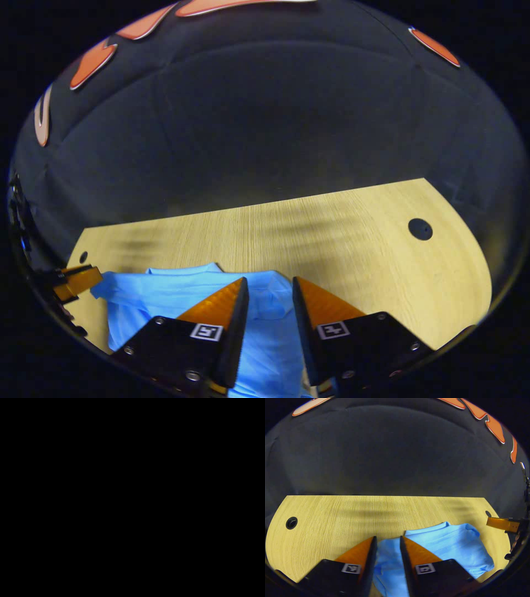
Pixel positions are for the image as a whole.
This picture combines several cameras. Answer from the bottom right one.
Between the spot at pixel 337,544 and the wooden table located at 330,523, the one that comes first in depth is the spot at pixel 337,544.
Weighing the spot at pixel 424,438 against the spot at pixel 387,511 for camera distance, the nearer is the spot at pixel 424,438.
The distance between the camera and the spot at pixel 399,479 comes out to 10.7 inches.
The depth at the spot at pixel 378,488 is 11.5 inches.
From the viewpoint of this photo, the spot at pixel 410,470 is 9.9 inches away.
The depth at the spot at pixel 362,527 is 8.9 inches.
